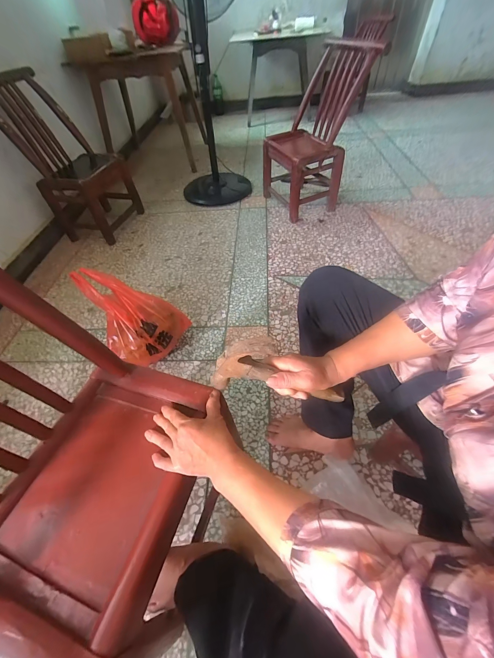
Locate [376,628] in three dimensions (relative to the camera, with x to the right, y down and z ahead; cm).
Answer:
(9.3, 21.7, 19.2)

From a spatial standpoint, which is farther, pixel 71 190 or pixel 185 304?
pixel 71 190

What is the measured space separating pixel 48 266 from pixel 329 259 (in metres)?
1.305

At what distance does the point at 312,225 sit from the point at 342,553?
52.86 inches

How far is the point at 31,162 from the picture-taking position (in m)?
1.102

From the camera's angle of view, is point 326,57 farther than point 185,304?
Yes

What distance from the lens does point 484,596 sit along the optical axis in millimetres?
159

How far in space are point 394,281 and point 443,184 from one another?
3.029 ft

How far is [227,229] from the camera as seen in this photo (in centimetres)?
136.4

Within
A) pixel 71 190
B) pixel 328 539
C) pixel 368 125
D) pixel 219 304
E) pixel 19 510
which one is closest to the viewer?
pixel 328 539

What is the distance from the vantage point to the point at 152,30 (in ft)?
4.317

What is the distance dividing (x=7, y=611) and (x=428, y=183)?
2.124 meters

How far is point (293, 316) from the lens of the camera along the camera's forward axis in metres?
0.983

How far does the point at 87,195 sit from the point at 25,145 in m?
0.260

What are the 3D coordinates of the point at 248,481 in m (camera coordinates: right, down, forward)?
(0.001, 0.184, 0.318)

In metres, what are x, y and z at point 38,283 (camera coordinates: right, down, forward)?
(-0.933, -0.202, 1.167)

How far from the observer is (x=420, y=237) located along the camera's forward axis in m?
1.224

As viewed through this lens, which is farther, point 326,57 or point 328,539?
point 326,57

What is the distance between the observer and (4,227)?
3.577 feet

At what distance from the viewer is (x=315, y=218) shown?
138.5cm

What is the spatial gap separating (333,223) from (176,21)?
127.0 centimetres

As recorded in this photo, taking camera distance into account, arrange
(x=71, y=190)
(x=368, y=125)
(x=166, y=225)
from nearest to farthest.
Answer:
(x=71, y=190) → (x=166, y=225) → (x=368, y=125)

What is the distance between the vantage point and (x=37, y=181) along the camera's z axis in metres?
1.132
